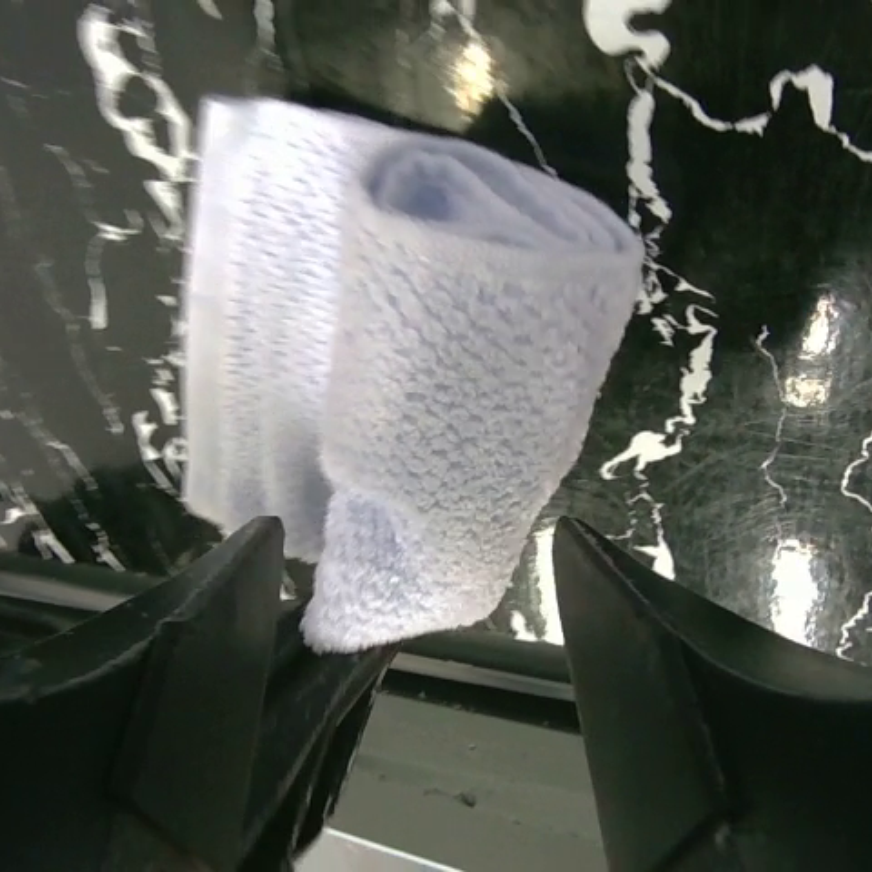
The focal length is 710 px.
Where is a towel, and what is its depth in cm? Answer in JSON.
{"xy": [407, 304], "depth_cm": 13.8}
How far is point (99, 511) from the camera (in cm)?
30.2
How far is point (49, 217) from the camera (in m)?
0.222
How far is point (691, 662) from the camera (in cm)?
7.7
